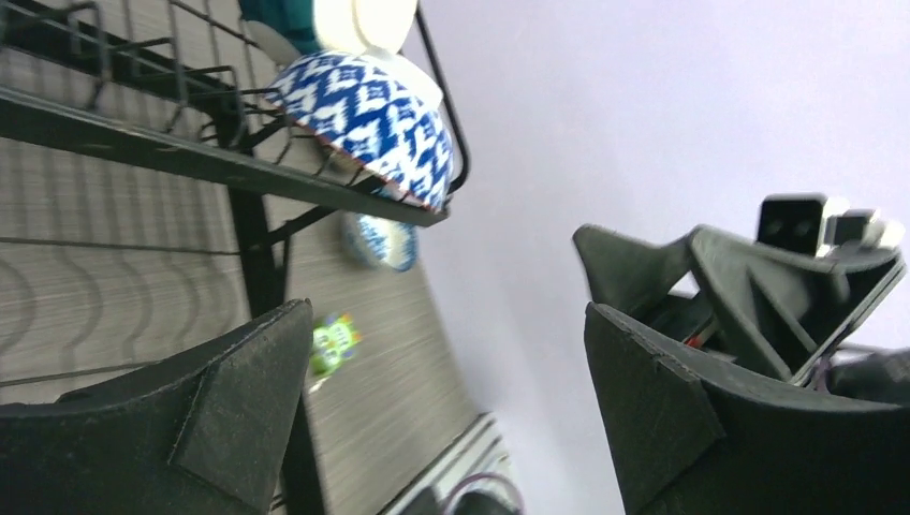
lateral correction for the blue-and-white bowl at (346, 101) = left
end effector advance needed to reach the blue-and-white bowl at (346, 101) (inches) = 4.1
